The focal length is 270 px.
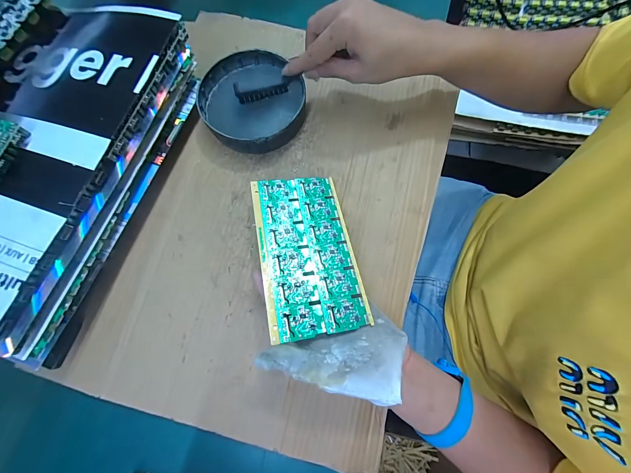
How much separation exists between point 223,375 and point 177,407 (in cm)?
5.2

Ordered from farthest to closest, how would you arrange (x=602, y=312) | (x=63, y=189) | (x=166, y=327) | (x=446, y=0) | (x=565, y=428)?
(x=446, y=0), (x=166, y=327), (x=63, y=189), (x=565, y=428), (x=602, y=312)

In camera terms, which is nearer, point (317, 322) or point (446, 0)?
point (317, 322)

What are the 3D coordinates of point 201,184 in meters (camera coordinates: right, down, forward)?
(-0.144, -0.065, 0.346)

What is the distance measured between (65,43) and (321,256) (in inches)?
15.86

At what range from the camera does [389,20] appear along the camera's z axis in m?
0.272

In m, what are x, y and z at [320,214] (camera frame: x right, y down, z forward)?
(0.006, -0.024, 0.308)

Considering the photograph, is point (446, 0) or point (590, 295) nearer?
point (590, 295)

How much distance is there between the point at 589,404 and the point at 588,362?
29mm

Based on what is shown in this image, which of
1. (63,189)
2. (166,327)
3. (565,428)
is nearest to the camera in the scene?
(565,428)

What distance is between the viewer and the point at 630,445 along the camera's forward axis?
17.0cm

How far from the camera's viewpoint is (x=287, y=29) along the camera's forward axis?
410 mm

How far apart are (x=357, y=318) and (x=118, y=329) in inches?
10.38

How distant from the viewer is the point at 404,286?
0.998 feet

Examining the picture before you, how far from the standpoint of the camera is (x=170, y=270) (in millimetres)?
320

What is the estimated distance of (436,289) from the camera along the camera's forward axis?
461mm

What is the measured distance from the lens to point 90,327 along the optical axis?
0.307 meters

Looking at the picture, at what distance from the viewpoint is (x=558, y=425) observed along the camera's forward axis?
8.98 inches

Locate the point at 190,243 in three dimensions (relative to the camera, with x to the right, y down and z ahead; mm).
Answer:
(-149, 8, 327)

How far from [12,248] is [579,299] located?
477 millimetres

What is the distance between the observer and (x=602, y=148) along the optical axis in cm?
24.7

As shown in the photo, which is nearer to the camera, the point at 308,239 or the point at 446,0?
the point at 308,239

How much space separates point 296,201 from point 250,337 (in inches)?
6.22
